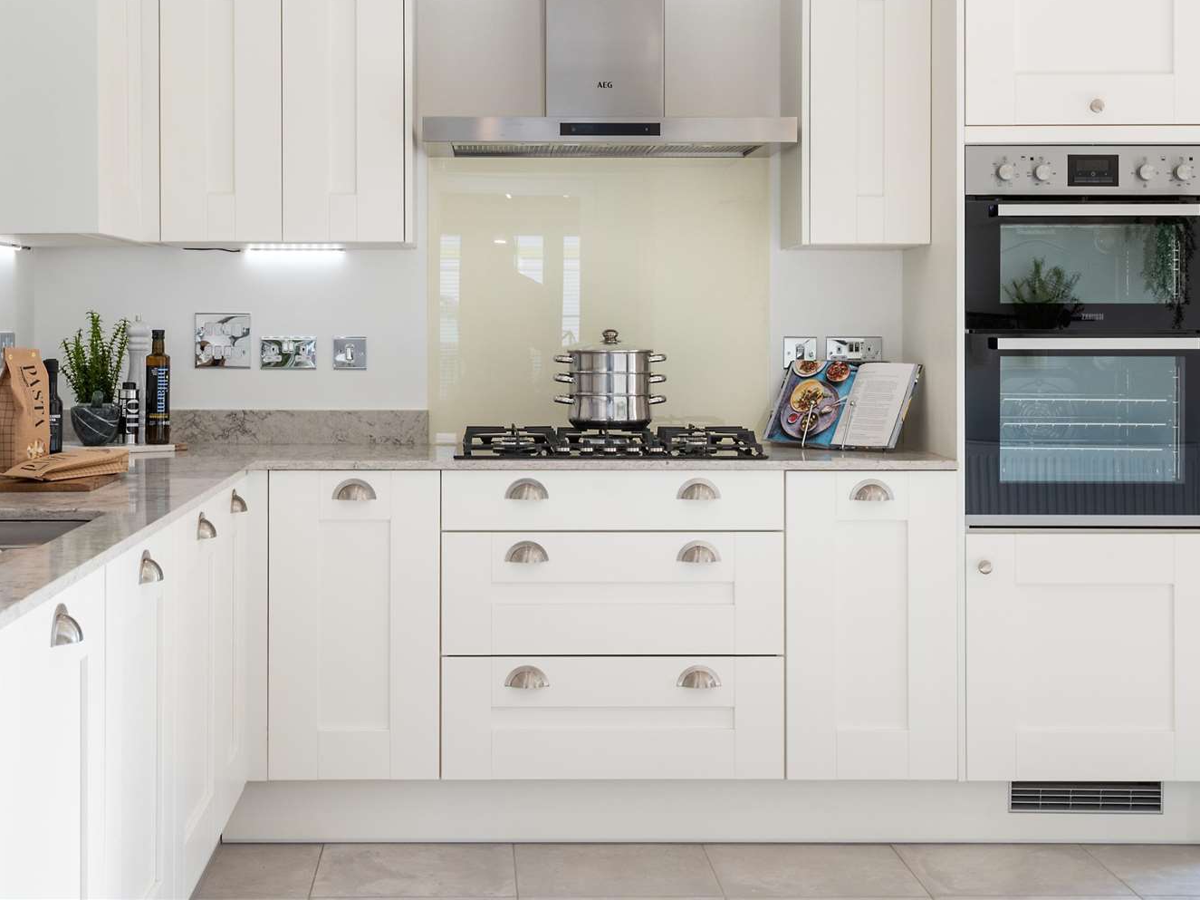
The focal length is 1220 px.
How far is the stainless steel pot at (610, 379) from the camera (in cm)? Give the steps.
Opposite edges: (554, 378), (666, 378)
Real size ≈ 29.6 cm
Size in the image = 666 - 554 = 112 px
Depth = focal length · real size / size in the image = 1220 · 29.6 / 112 = 322.4 cm
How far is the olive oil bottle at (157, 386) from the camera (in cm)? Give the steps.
Opposite edges: (157, 329), (157, 444)
Real size ≈ 31.9 cm
Size in the image = 444 - 329 = 115 px
Depth = focal length · real size / size in the image = 1220 · 31.9 / 115 = 338.4 cm
